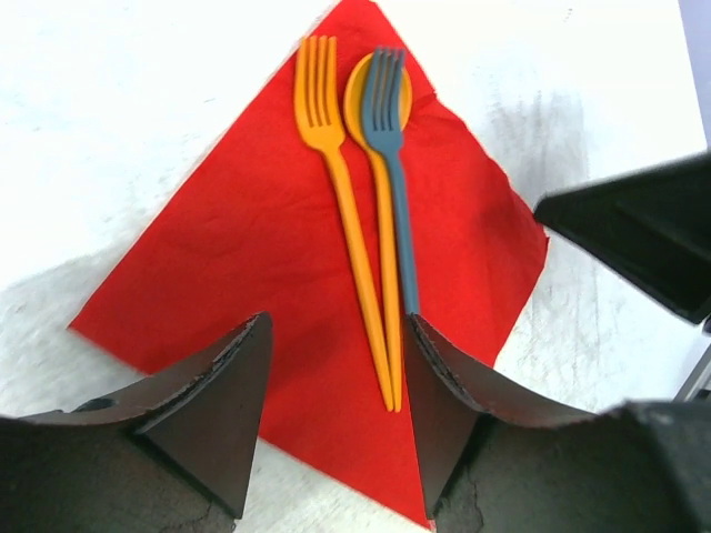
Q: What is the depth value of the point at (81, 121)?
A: about 15.3 cm
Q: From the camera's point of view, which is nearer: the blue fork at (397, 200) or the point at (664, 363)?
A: the blue fork at (397, 200)
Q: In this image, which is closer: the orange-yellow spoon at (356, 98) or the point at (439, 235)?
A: the orange-yellow spoon at (356, 98)
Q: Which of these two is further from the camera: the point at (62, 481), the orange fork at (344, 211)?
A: the orange fork at (344, 211)
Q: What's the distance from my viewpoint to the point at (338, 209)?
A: about 20.9 cm
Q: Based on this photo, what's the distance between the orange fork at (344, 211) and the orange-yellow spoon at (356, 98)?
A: about 5.4 cm
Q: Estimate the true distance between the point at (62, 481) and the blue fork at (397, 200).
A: about 18.6 cm
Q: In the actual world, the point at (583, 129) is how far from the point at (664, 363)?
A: about 23.8 cm
